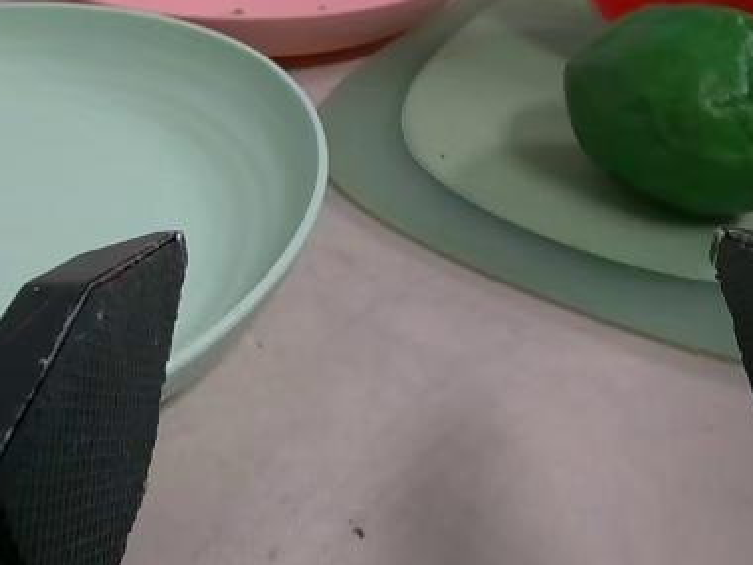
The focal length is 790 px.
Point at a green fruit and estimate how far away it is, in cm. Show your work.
Location: (694, 102)
Edges: (650, 194), (751, 16)
Size in the image = sqrt((751 - 650)^2 + (194 - 16)^2) = 205 px
True size ≈ 4.8 cm
Distance = focal length * true size / size in the image = 790 * 4.8 / 205 = 18.5 cm
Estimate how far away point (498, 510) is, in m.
0.136
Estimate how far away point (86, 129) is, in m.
0.223
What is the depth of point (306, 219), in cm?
16.0
